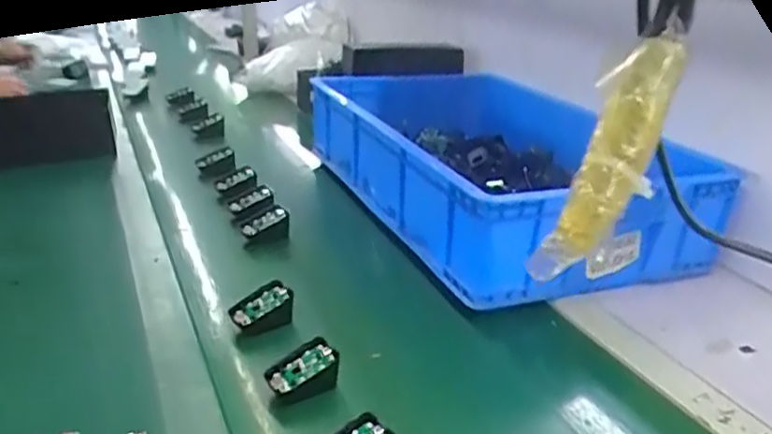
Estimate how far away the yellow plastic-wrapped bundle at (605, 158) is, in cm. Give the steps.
Opposite edges: (681, 35), (586, 276)
Physical span ~ 7.2 cm
Span in the image = sqrt((681 - 586)**2 + (276 - 35)**2) = 259 px
Focal length ~ 680 px
Depth = focal length * physical span / span in the image = 680 * 7.2 / 259 = 18.9 cm
